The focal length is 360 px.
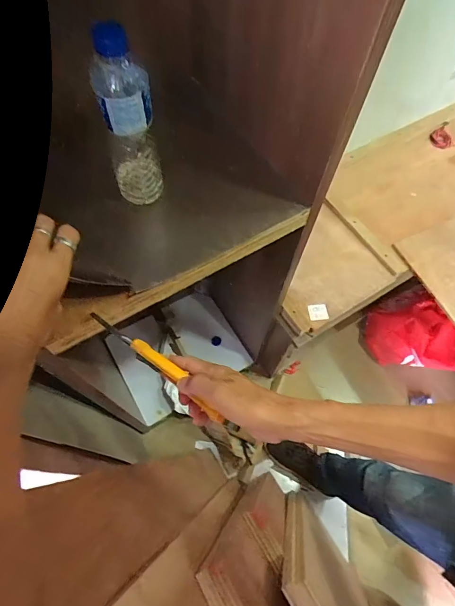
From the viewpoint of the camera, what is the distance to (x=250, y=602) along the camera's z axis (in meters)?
0.460

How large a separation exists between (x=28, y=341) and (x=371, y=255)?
3.099 feet

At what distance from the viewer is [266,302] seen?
3.387 feet

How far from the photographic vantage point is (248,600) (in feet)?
1.503

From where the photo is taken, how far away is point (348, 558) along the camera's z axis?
1109 millimetres

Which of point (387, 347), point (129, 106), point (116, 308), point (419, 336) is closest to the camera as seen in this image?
point (129, 106)

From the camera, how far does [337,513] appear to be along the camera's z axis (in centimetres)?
114.8

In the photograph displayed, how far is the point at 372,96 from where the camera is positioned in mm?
1252

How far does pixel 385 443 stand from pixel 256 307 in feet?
2.395

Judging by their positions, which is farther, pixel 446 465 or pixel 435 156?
pixel 435 156

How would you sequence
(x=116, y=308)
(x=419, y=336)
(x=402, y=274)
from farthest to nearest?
(x=419, y=336)
(x=402, y=274)
(x=116, y=308)

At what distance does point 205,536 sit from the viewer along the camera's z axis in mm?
580

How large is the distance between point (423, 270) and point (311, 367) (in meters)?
0.509

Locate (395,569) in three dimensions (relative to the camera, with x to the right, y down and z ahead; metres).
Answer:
(0.502, 0.800, 1.087)

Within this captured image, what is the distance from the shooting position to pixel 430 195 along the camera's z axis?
1142 millimetres

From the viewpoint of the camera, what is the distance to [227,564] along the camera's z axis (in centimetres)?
49.2

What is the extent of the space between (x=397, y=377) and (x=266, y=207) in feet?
3.644

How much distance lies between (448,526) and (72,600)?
0.548m

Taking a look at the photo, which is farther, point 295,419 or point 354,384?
point 354,384

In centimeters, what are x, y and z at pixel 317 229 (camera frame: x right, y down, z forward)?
(25.6, -20.8, 103.1)

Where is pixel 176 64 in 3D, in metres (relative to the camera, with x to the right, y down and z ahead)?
(-0.081, -0.378, 0.576)

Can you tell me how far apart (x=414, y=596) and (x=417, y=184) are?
1.230 m

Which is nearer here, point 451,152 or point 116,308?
point 116,308
